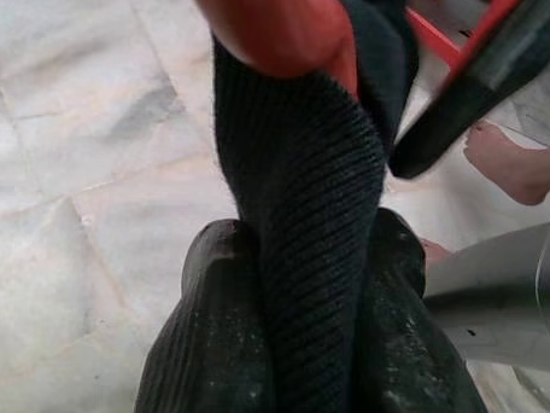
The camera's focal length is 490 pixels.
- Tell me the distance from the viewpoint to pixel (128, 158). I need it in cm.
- 88.6 centimetres
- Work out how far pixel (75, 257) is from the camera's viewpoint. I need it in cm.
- 76.7 centimetres
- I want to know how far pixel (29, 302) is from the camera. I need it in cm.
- 71.5 centimetres
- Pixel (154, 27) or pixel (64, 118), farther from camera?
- pixel (154, 27)
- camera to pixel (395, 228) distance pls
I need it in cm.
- 7.3 centimetres
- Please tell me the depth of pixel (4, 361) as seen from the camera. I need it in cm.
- 66.7 centimetres
